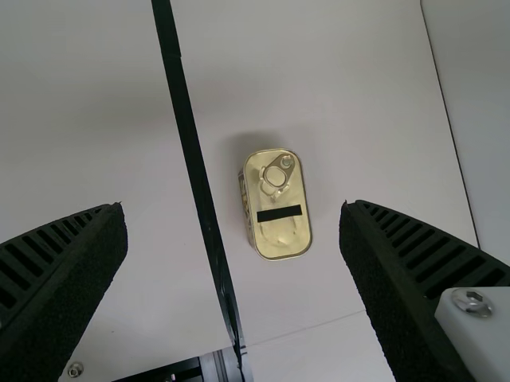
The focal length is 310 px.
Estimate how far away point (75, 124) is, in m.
0.305
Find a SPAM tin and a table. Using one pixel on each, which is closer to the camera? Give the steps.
SPAM tin: pixel (279, 210), depth: about 28.9 cm
Table: pixel (358, 95), depth: about 36.3 cm
Depths: 28.9 < 36.3
Closer: SPAM tin
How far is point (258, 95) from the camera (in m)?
0.341
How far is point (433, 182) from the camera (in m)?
0.373
